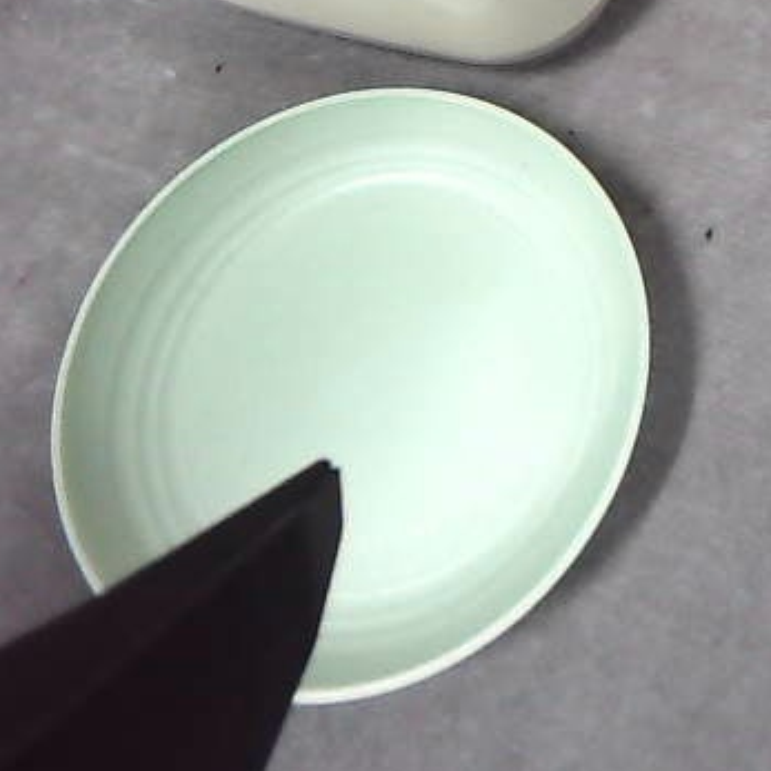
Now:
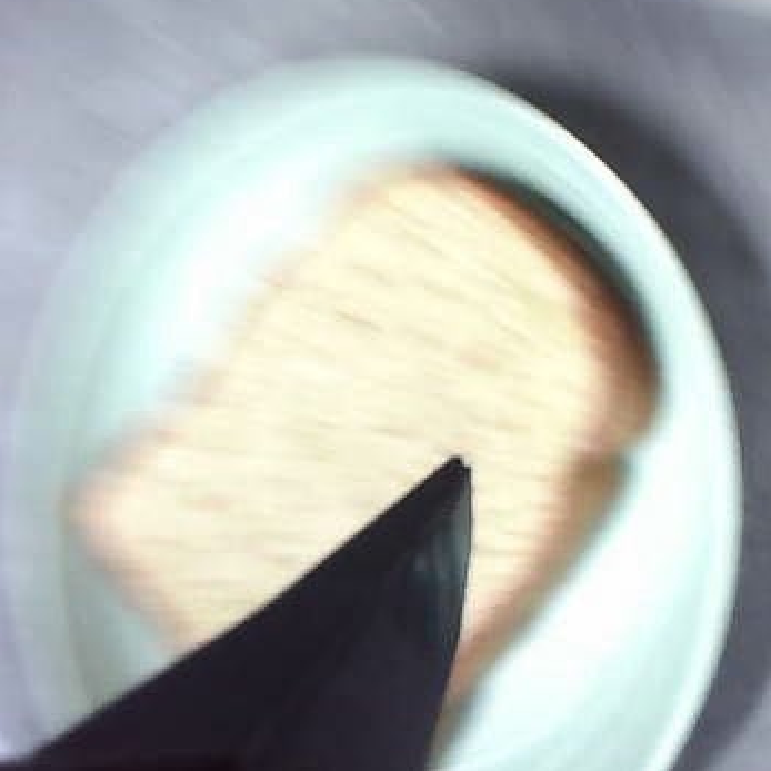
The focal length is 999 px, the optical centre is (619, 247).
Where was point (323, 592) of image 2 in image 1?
on the gripper
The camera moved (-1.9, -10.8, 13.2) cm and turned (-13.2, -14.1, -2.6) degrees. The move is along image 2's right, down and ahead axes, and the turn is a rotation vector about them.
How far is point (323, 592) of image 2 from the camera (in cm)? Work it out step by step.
Match in image 1: it moves with the camera, so can't triangulate
Estimated depth ~ 8.9 cm
